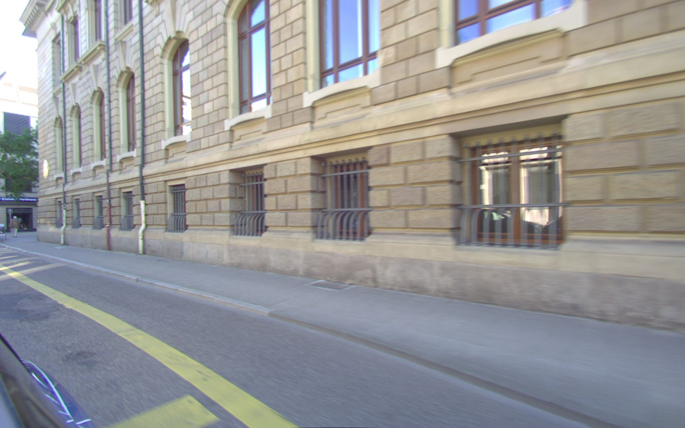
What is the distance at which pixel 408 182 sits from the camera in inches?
250

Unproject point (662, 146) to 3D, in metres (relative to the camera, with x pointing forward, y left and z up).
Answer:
(4.17, -3.82, 0.75)

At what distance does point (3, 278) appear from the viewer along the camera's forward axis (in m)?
10.3

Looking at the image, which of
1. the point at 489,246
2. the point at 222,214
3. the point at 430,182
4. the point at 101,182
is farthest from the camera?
the point at 101,182

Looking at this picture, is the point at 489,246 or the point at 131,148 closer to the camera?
the point at 489,246

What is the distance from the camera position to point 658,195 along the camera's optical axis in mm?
4203

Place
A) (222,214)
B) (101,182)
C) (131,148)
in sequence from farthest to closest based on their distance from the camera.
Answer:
(101,182)
(131,148)
(222,214)

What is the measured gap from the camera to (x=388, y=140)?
6.59 m

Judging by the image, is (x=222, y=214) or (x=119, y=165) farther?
(x=119, y=165)

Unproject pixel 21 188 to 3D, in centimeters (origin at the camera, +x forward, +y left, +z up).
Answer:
(4281, 3799, 287)

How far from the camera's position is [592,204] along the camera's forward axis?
4.65m

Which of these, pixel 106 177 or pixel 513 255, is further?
pixel 106 177

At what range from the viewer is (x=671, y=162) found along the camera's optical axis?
413 cm

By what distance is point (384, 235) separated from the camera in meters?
6.66

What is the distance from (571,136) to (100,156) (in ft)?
66.6

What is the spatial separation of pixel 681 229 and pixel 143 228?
14802mm

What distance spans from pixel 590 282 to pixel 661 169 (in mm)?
1524

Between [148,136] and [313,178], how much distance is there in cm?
896

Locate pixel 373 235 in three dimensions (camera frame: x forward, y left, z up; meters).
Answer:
(6.80, -0.69, -0.43)

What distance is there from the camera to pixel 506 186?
5.64 meters

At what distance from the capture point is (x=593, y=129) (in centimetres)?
457

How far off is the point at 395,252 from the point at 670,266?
361 centimetres

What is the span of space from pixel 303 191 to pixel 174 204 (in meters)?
7.01
